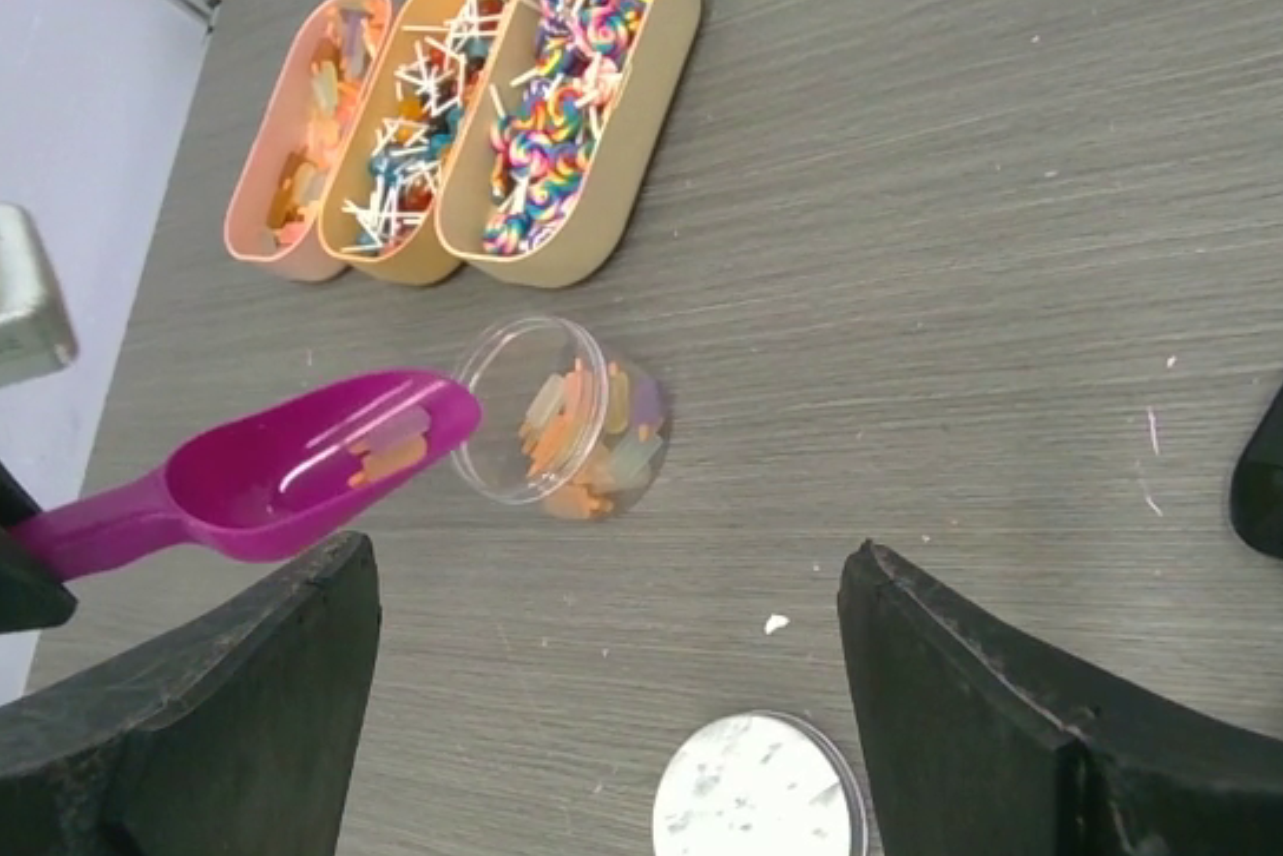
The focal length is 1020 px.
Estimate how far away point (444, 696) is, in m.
0.490
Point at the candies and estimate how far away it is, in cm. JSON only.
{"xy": [562, 444], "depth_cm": 45.8}
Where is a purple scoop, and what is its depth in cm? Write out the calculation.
Position in the image: (258, 494)
Endpoints: (52, 572), (477, 402)
Apparent size = sqrt((477 - 52)^2 + (572 - 402)^2) = 458 px
Real size: about 16.3 cm
Depth = focal length * real size / apparent size = 1020 * 16.3 / 458 = 36.3 cm
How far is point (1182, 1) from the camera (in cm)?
38.0
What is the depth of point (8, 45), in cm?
79.5
